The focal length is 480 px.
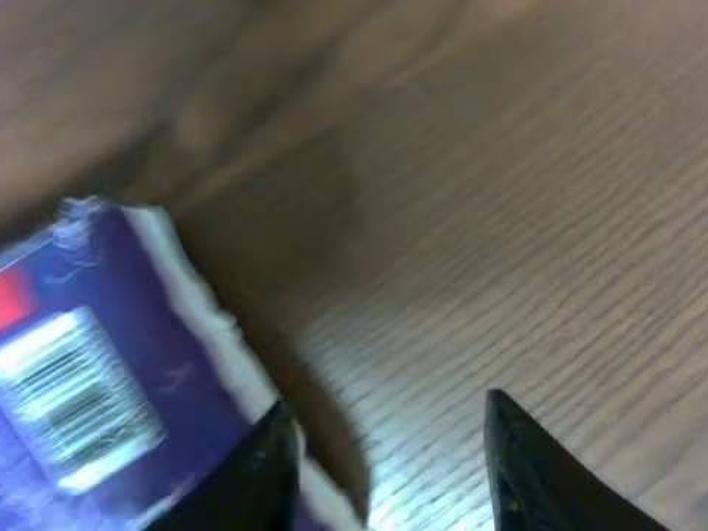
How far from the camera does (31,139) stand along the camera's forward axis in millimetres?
149

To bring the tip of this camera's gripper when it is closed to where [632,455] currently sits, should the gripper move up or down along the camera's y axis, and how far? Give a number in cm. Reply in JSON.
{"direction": "down", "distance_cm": 3.3}

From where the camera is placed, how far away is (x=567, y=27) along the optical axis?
160mm

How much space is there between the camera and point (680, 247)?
16.5 centimetres

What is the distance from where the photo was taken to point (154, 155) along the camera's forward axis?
15.1 cm

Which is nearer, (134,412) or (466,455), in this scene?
(134,412)

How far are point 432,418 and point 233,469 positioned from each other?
4.11 inches

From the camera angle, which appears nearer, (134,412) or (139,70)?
(134,412)

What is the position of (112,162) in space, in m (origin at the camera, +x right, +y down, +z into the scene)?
(-0.074, -0.032, 0.151)

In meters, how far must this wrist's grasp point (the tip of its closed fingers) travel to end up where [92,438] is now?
0.06

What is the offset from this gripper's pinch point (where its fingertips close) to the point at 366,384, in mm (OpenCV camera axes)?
(-1, 5, 63)

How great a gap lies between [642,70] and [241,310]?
0.16m

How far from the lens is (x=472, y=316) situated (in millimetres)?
160

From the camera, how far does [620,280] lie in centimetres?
16.3

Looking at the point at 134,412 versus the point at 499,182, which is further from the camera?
the point at 499,182

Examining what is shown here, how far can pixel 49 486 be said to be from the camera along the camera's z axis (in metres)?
0.10

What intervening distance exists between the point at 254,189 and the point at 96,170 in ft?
0.16

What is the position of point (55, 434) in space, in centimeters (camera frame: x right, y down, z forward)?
(-6.0, 3.4, 9.8)

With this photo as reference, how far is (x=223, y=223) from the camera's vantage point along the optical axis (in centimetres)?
15.3

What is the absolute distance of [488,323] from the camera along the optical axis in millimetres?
160

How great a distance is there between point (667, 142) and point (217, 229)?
158mm

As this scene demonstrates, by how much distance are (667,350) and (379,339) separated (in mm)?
104

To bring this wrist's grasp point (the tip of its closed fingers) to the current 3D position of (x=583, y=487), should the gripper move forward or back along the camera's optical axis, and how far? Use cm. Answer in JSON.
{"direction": "back", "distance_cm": 3.6}

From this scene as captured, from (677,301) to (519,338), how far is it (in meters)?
0.06

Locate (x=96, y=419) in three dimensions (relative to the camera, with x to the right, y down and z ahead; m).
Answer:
(-0.052, 0.031, 0.099)
